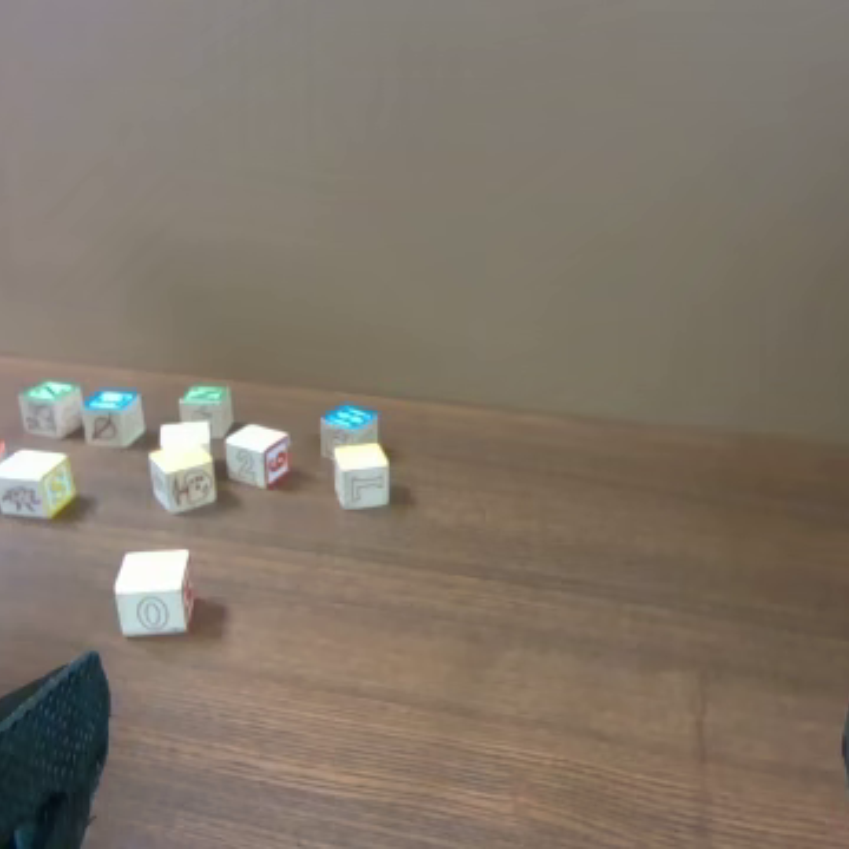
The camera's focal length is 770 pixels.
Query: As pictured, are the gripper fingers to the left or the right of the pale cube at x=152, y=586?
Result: right
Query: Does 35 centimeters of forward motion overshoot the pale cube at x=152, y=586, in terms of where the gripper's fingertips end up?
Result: yes
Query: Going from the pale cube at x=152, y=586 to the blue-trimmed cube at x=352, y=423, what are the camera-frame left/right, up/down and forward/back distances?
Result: 6.6 centimeters to the right, 7.6 centimeters up, 17.1 centimeters forward
